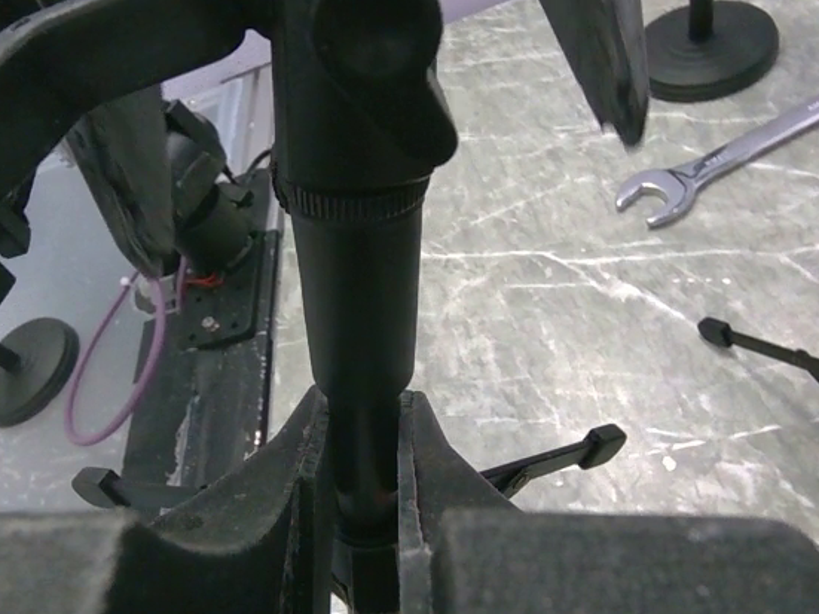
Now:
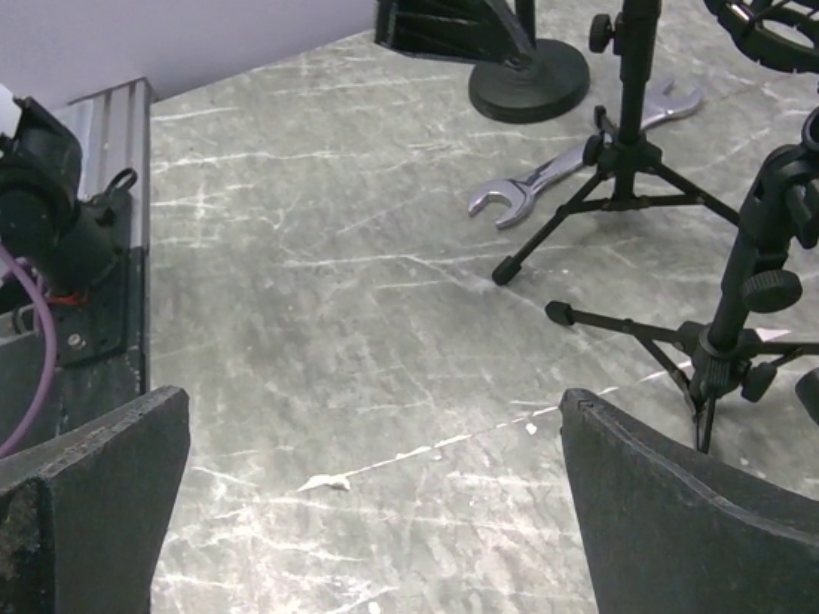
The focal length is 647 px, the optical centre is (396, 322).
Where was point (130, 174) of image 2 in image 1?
[270, 155]
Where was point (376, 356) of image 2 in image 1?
[501, 362]
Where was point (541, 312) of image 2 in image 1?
[693, 329]
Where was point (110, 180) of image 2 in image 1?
[252, 161]
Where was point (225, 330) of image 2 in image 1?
hidden
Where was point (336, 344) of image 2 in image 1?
[460, 346]
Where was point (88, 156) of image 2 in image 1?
[234, 136]
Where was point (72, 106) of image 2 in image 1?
[223, 84]
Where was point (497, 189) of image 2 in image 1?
[652, 180]
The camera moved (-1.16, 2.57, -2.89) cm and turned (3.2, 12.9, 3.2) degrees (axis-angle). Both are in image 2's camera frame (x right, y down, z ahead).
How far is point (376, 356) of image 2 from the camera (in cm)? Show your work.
Match in image 1: (501, 362)
Lens distortion: small
With the camera's turn undone = (501, 362) rotated by (-3.2, -12.9, -3.2) degrees = (358, 396)
Shift in y = 396 - 356 = 40 px
Pixels from centre = 396 - 322 = 74 px
Depth = (focal length * move down - pixels from centre * move ahead) / shift = (647 * 2.57 - 74 * (-2.89)) / 40 = (1662.79 - (-213.86)) / 40 = 1876.65 / 40 = 46.9 cm
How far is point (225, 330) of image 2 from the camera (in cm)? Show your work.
Match in image 1: hidden, so can't triangulate
Depth ~ 50.5 cm
